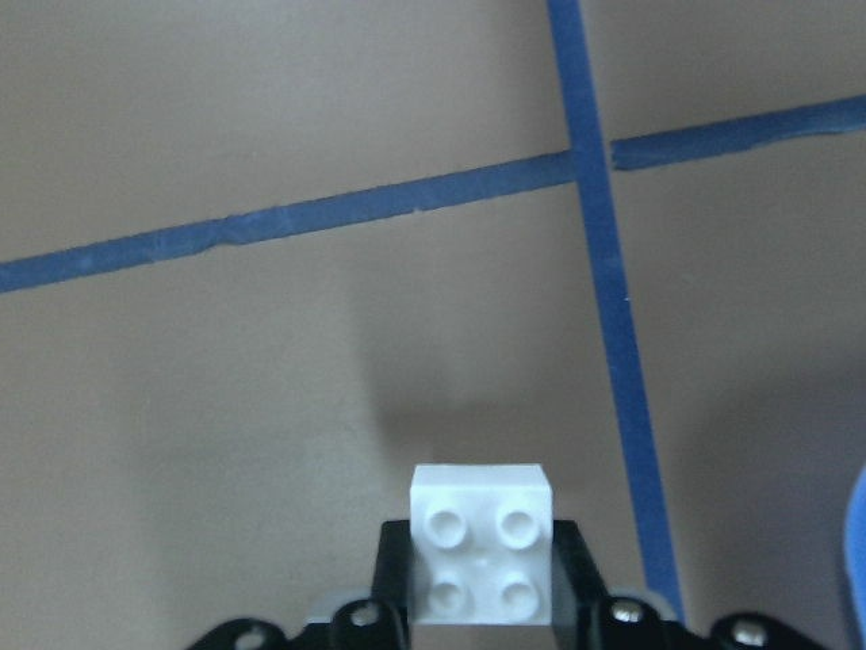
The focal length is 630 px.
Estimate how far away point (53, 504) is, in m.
0.222
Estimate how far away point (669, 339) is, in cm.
20.5
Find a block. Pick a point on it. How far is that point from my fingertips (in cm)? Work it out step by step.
Where the fingertips would meet: pixel (485, 552), depth ≈ 16.0 cm
Block: pixel (482, 517), depth ≈ 14.6 cm
Ahead = object depth - fingertip depth = 14.6 - 16.0 = -1.4 cm
Right of the fingertips ≈ -0.2 cm
Down from the fingertips ≈ -1.3 cm
Straight-line distance = √(ahead² + right² + down²) = √((-1.4)² + (-0.2)² + (-1.3)²) = 1.9 cm
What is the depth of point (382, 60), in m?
0.211
